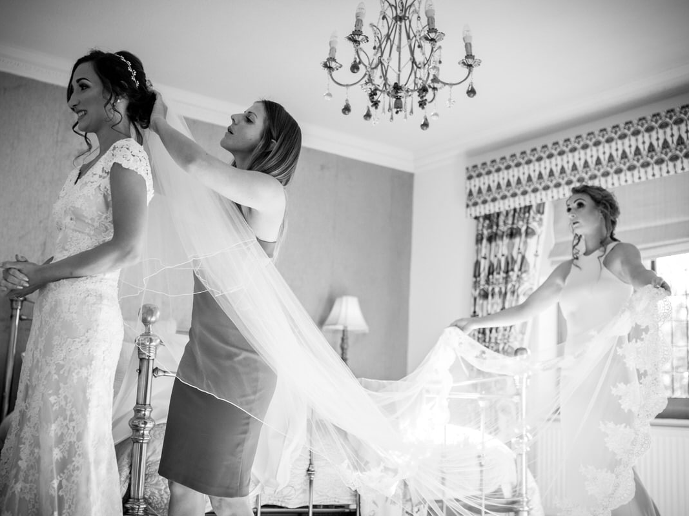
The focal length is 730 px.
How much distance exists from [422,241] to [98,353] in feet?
17.1

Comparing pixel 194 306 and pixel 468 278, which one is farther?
pixel 468 278

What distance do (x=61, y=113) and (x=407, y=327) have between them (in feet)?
11.3

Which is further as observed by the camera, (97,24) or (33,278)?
(97,24)

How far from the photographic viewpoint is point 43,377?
64.0 inches

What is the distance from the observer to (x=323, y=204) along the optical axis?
6.28m

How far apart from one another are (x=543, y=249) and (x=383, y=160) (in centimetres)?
171

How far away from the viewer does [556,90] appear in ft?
17.3

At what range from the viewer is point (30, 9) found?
4.43m

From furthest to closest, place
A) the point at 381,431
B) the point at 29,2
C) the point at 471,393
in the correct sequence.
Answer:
the point at 29,2
the point at 471,393
the point at 381,431

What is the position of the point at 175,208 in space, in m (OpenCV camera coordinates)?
(-0.45, -0.13, 1.92)

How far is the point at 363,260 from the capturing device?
21.2ft

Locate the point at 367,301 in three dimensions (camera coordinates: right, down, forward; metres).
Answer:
(0.20, 0.38, 6.42)

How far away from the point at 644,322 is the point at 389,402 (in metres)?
1.09

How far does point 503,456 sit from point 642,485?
0.55m

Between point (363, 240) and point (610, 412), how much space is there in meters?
3.73

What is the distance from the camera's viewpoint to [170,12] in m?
4.35

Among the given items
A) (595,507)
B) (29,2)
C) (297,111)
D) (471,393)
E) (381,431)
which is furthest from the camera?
(297,111)

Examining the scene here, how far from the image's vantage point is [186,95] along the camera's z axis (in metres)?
5.59

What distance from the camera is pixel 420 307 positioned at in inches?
260

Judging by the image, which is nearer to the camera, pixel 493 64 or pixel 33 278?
pixel 33 278

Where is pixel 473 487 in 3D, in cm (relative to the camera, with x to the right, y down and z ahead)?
(48, 86, 273)

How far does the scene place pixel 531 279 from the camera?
564 cm
